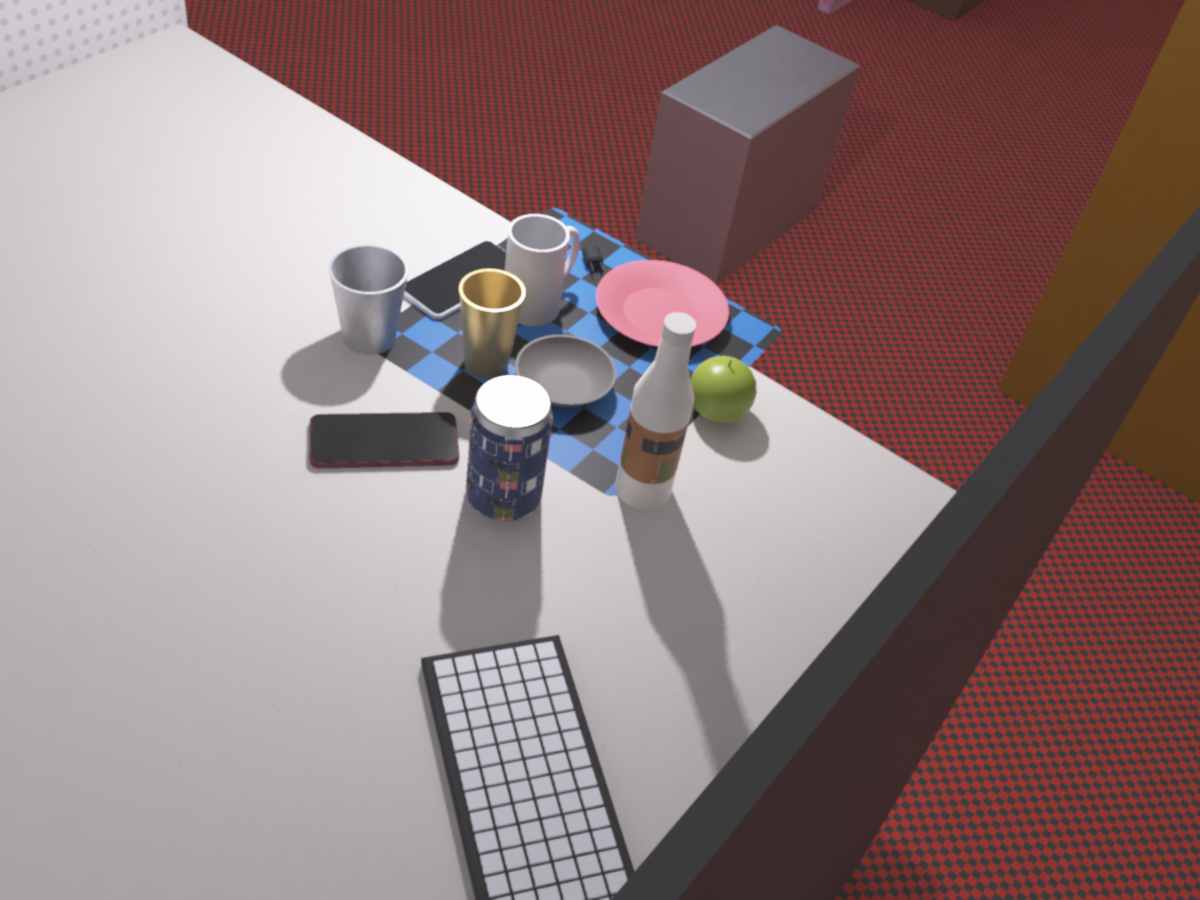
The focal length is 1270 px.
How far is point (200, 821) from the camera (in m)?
1.03
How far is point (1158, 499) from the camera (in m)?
2.57
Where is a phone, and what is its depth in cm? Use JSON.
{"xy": [383, 440], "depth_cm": 133.8}
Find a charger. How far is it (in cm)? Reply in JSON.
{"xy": [593, 257], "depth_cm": 158.0}
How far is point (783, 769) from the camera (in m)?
0.55
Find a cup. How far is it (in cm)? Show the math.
Pixel: (368, 310)
Opposite edges: (368, 244), (368, 354)
Size in the image = 354 − 244 = 110 px
Actual size ≈ 12.2 cm
Depth = focal length × actual size ÷ size in the image = 1270 × 12.2 ÷ 110 = 140.9 cm
